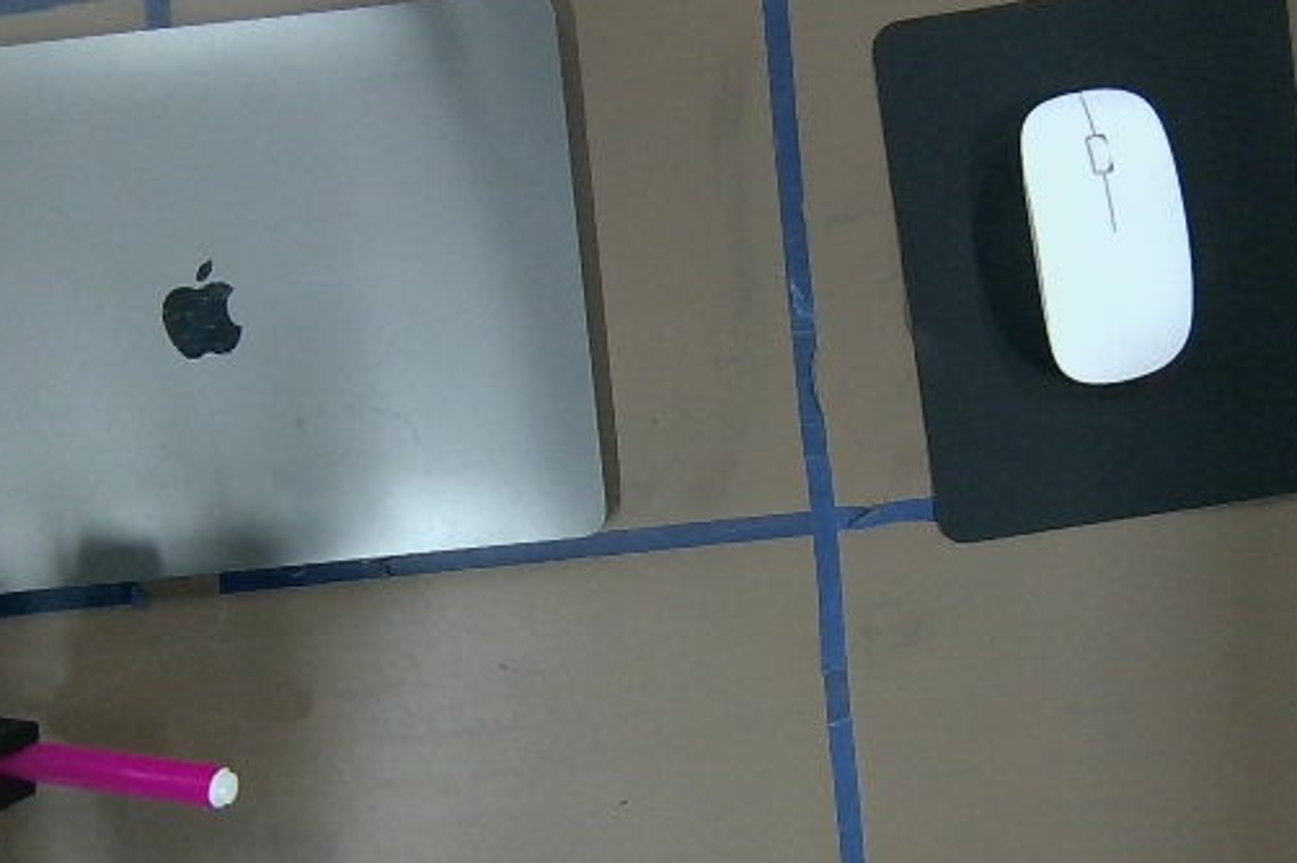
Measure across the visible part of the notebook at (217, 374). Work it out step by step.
True size: about 21.1 cm
Opposite edges: (180, 29), (238, 566)
Size in pixels = sqrt((238 - 180)^2 + (566 - 29)^2) = 540 px
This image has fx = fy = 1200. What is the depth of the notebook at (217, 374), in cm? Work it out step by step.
Depth = focal length * true size / size in pixels = 1200 * 21.1 / 540 = 46.9 cm
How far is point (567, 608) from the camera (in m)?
0.494
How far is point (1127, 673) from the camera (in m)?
0.497
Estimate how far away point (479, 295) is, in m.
0.475
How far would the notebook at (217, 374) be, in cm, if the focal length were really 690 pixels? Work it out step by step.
Depth = focal length * true size / size in pixels = 690 * 21.1 / 540 = 27.0 cm
